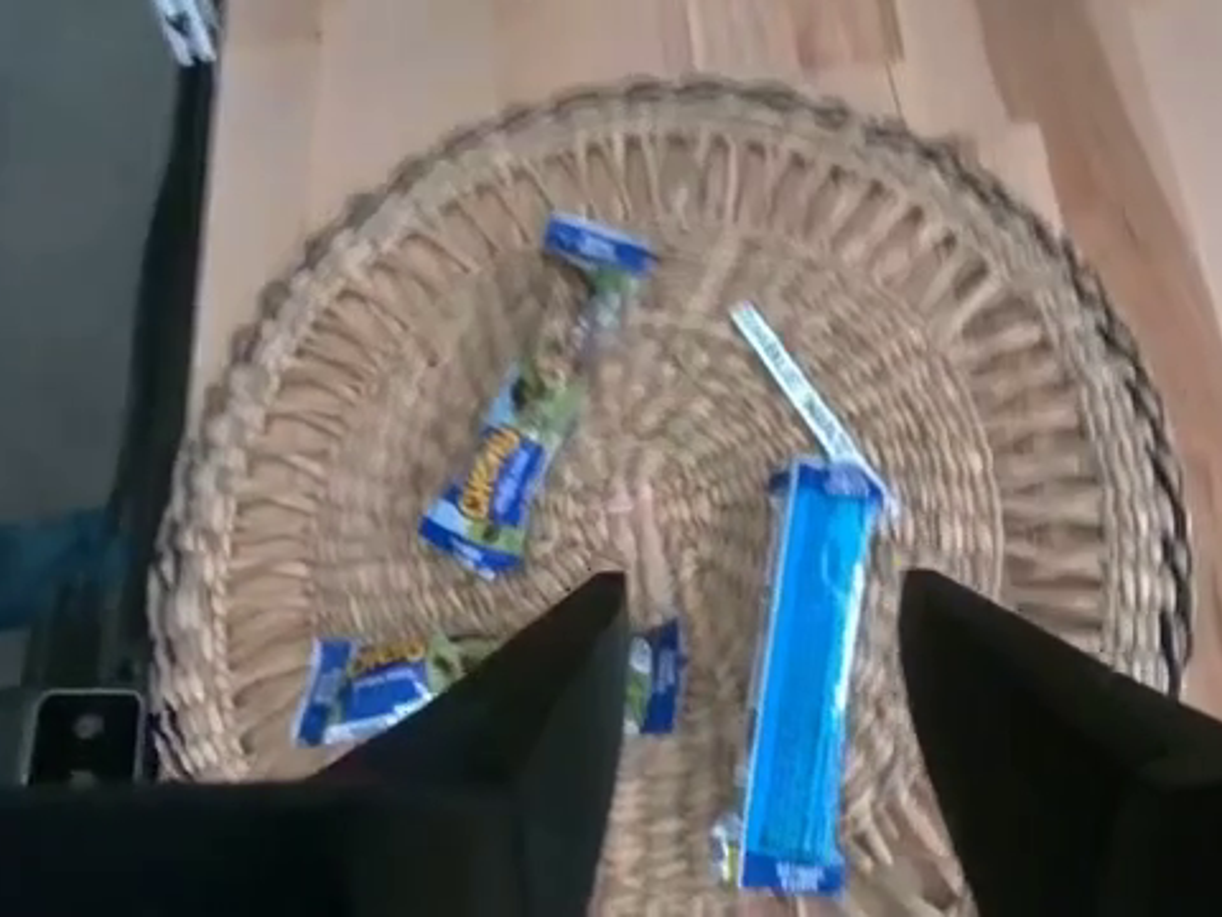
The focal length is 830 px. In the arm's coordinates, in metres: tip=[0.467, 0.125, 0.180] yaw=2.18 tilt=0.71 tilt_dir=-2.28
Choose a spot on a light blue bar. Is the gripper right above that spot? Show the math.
Light blue bar: at (805, 668)
Going straight down, the gripper lands at: (829, 681)
Error right in the image ≈ -0.008 m
Error up in the image ≈ 0.004 m
Image right, in the arm's axes = (cos(yaw), sin(yaw)) = (cos(2.18), sin(2.18)) = (-0.572, 0.820)
Image up, in the arm's axes = (-sin(yaw), cos(yaw)) = (-0.820, -0.572)
Move = error right × image right + error up × image up = -0.008 × (-0.572, 0.820) + 0.004 × (-0.820, -0.572) = (0.001, -0.009) m
Goal = tip + move = (0.467, 0.125) + (0.001, -0.009) = (0.468, 0.116) m
Distance to move = √(0.001² + (-0.009)²) = 0.009 m
Lined up (within 0.02 m)? 0.009 < 0.02, so yes
